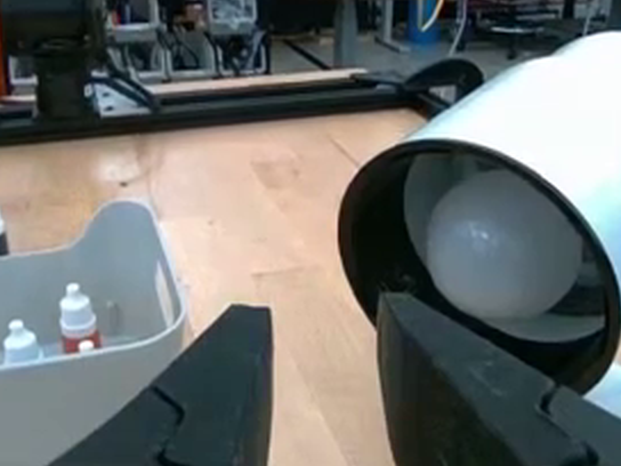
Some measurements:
pixel (240, 403) range from camera: 70 millimetres.
extra camera distance pixel (78, 332) compared to pixel (606, 108): 108 millimetres.
nearest to cam (pixel (610, 252)|pixel (12, 23)): Pixel (610, 252).
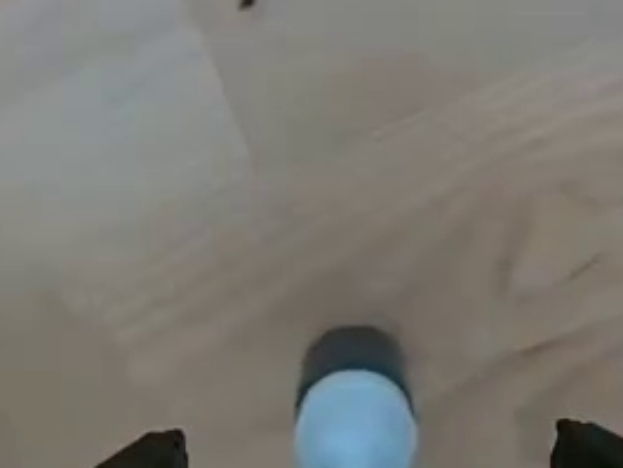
pixel (177, 405) range from camera: 141 millimetres.
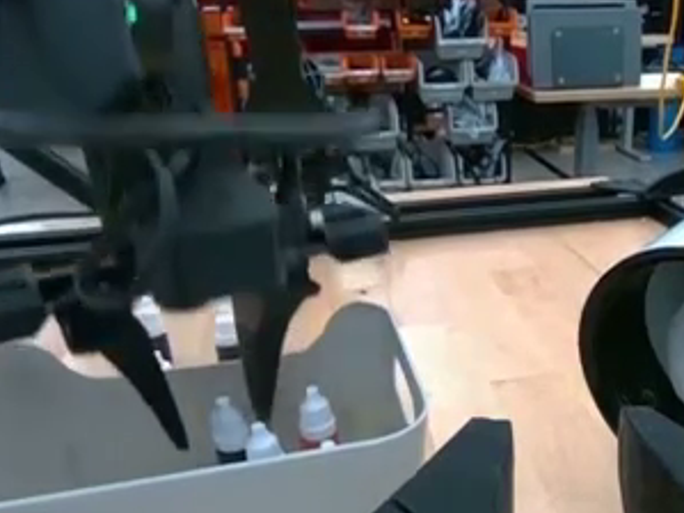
pixel (522, 108) range from camera: 2066 millimetres.
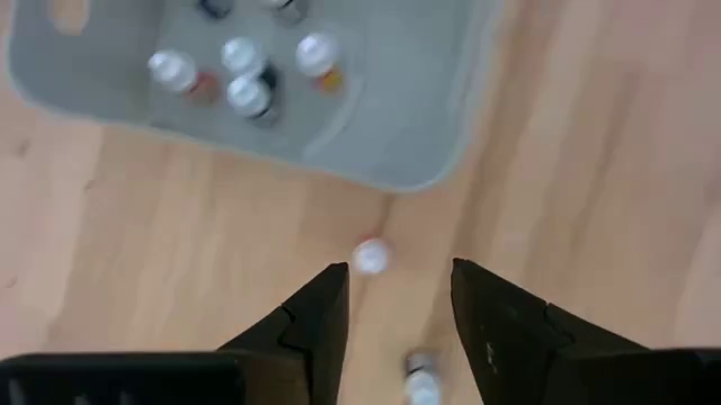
pixel (688, 168) range from camera: 210 millimetres.
